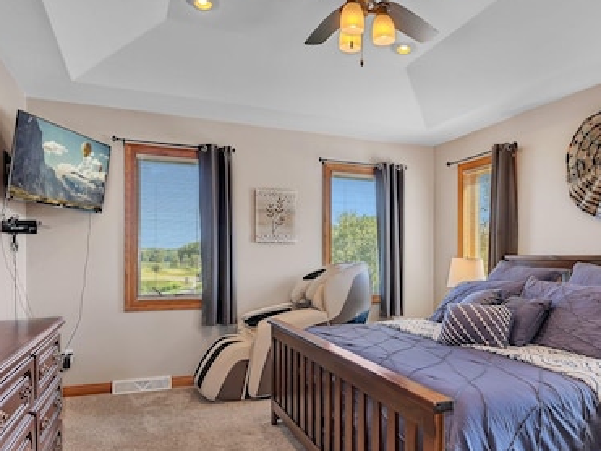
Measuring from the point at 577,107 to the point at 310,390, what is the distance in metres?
3.01

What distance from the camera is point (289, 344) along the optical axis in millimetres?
2996

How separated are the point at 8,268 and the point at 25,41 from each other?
1561 millimetres

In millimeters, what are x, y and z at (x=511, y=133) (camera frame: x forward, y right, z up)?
(4327, 1988, 854)

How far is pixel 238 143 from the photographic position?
4873mm

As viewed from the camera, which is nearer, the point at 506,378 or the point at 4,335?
the point at 506,378

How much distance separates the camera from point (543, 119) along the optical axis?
395cm

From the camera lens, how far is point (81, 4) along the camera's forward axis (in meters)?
3.02

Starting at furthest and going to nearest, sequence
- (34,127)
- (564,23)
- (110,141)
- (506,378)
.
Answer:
1. (110,141)
2. (34,127)
3. (564,23)
4. (506,378)

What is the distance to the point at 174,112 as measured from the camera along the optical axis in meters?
4.64

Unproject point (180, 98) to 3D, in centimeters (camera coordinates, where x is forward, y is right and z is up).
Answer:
(424, -98, 105)

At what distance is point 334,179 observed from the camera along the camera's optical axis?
5209 millimetres

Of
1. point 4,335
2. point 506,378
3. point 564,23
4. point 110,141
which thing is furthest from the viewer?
point 110,141

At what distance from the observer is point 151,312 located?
4501mm

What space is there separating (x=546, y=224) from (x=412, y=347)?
2223mm

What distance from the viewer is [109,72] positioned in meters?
3.88

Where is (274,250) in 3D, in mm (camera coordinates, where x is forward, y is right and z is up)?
(4896, -242, -270)

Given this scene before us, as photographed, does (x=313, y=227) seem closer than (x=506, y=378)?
No

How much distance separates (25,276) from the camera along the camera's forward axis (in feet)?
13.6

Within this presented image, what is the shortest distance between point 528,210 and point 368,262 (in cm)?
185

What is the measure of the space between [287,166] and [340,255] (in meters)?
1.11

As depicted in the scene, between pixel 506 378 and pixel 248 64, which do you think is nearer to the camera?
pixel 506 378

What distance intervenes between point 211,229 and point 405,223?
2.22 metres
